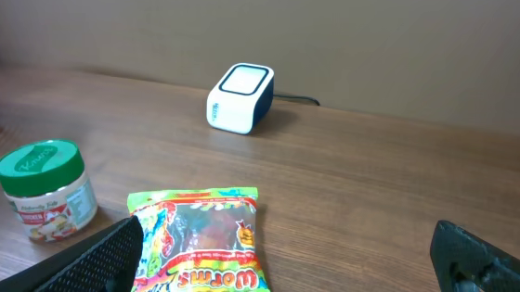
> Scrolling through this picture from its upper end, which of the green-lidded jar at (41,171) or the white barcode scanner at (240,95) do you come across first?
the white barcode scanner
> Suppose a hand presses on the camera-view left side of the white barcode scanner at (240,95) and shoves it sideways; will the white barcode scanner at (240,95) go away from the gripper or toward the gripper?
toward the gripper
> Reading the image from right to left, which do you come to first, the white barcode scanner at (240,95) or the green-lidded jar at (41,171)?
the white barcode scanner
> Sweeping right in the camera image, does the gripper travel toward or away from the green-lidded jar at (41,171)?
away from
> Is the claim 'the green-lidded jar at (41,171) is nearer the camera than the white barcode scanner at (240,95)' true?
yes
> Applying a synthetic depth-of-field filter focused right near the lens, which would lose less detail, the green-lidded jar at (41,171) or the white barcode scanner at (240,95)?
the green-lidded jar
